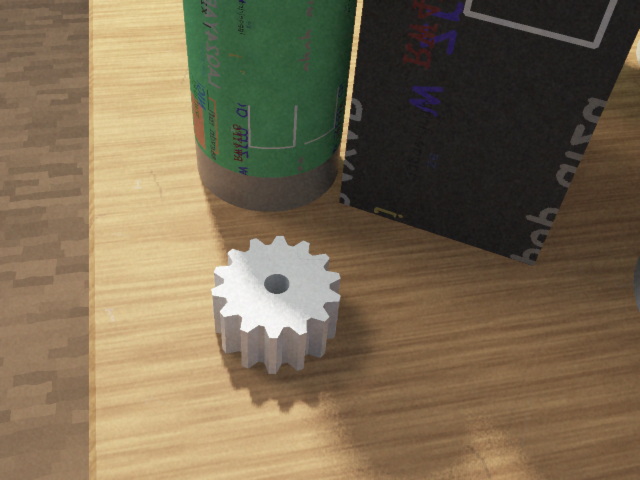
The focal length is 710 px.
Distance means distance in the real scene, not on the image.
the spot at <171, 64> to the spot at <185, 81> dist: 1.3cm
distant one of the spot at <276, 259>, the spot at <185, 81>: the spot at <185, 81>
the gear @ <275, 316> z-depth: 17.9cm
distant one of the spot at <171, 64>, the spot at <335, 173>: the spot at <171, 64>
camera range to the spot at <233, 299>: 18.2cm
